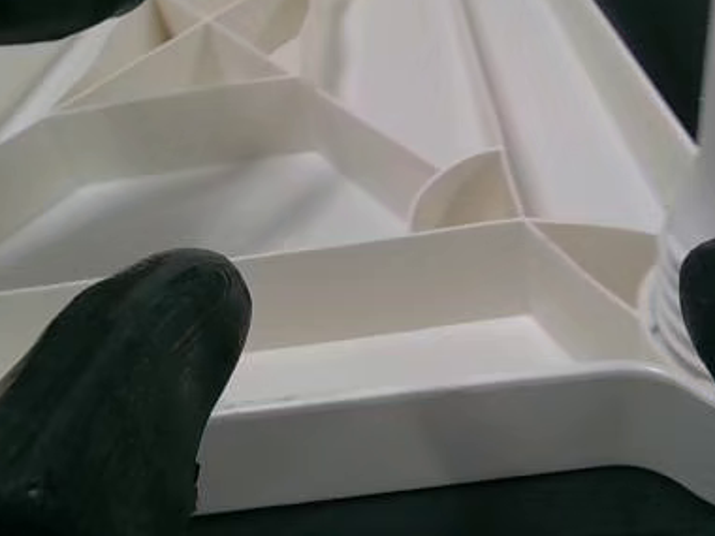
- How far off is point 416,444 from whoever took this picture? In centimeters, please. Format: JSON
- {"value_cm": 16.4}
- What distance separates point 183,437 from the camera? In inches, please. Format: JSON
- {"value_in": 3.3}
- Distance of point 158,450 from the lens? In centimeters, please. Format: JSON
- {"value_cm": 7.6}
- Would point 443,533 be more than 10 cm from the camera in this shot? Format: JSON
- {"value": true}
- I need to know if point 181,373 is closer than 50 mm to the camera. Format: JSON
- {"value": false}
